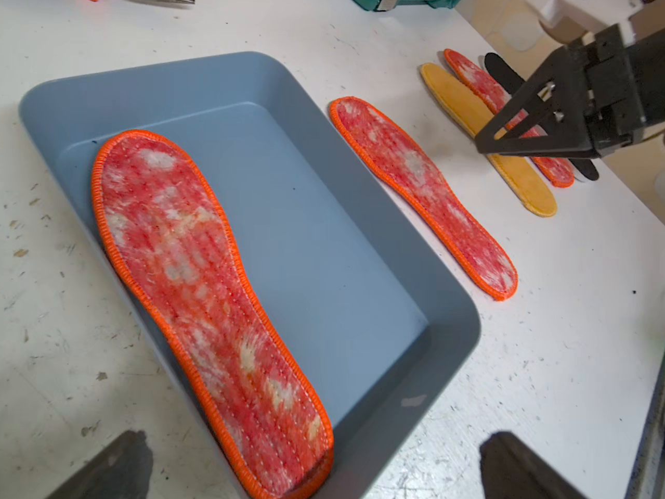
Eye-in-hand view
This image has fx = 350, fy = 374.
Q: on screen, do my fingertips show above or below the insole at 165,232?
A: below
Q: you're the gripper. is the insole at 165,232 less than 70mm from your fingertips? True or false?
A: false
